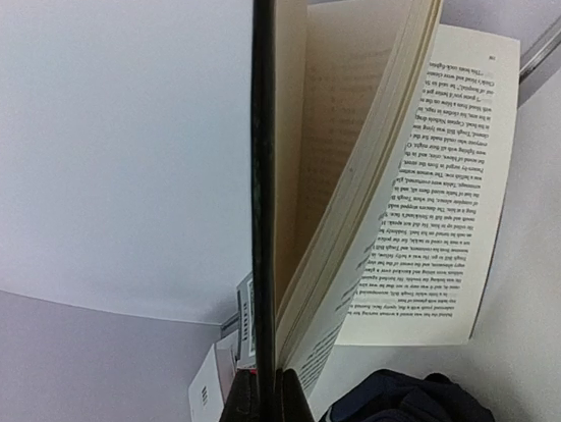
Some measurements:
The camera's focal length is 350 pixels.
How far does the point at 362,330 sit from the point at 39,12? [inches] A rough figure will do. Number only.

13

depth of the point at 39,12
[inches] A rough figure will do. Number only.

7

What distance separates the point at 186,60 from the point at 454,340? [inches] A rough figure will do. Number only.

12

Which sits further from the lens, the point at 122,46 or the point at 451,163?

point at 122,46

Say the depth of the point at 362,330. [inches] A rough figure will do. Number only.

9

What's the depth of the point at 482,325 in this frame? [inches] A rough figure will do. Number only.

9

